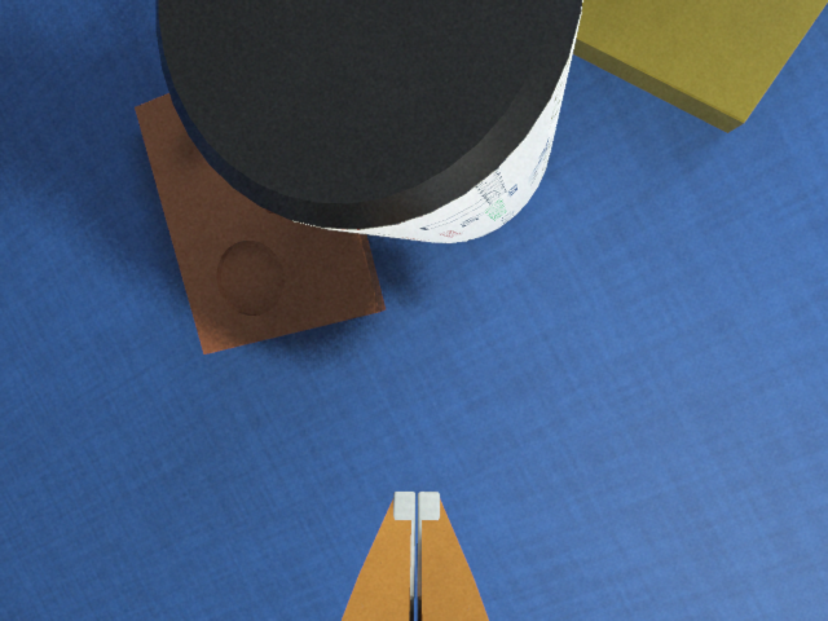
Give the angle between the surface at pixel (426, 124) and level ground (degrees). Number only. 0
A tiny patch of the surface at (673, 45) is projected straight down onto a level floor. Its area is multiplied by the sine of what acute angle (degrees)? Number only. 90
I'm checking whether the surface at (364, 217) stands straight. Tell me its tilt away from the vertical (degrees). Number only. 45
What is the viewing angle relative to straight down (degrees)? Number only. 15
